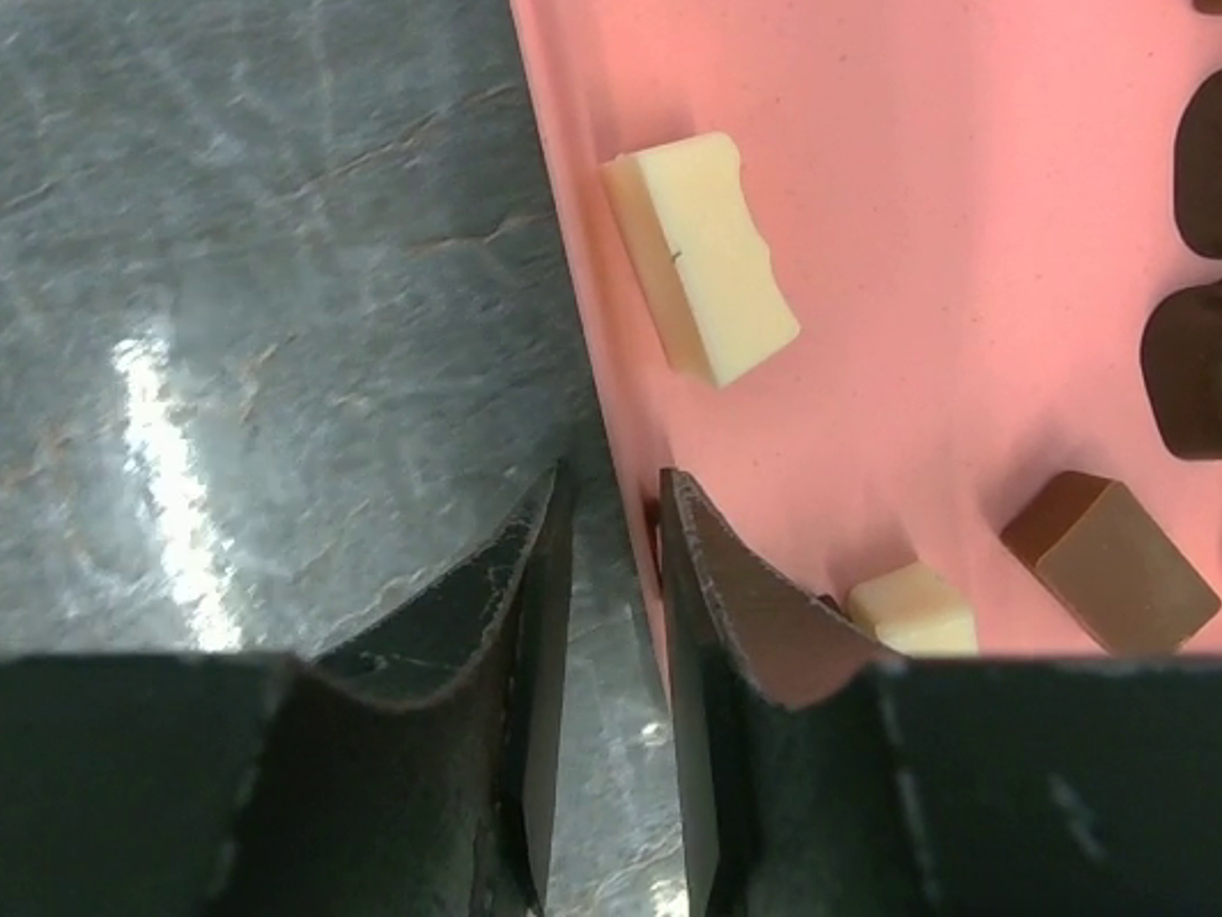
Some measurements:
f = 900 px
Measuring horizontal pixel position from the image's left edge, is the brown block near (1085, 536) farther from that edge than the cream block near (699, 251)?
yes
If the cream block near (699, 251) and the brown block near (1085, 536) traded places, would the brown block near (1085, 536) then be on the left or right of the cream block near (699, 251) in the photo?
left
